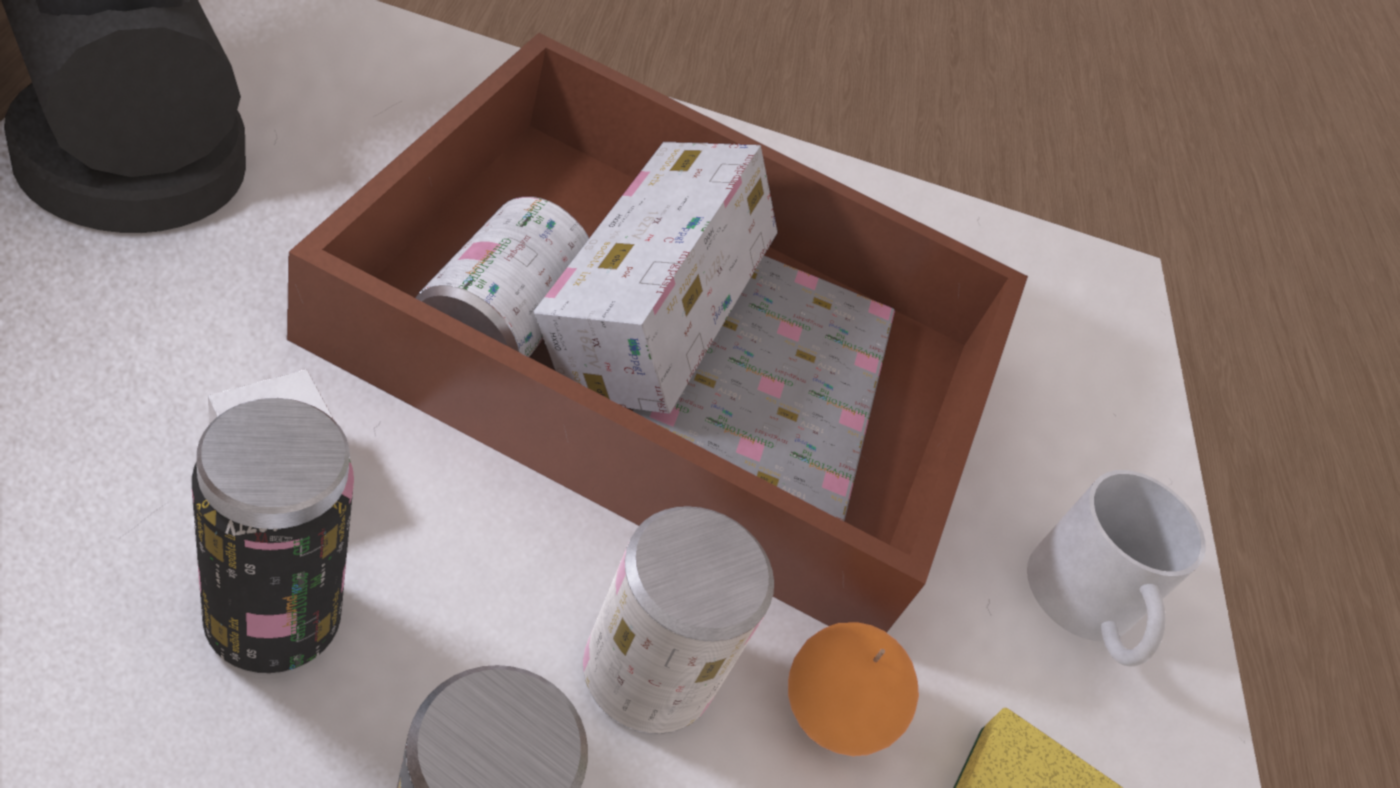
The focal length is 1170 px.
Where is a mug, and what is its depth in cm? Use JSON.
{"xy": [1105, 576], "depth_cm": 69.5}
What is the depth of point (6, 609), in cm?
56.5
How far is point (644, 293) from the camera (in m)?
0.69
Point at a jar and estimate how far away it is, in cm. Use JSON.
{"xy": [272, 532], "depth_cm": 48.8}
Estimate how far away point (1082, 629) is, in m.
0.73
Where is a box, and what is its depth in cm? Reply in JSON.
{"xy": [661, 274], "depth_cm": 69.8}
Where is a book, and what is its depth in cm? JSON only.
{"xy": [788, 384], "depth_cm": 77.8}
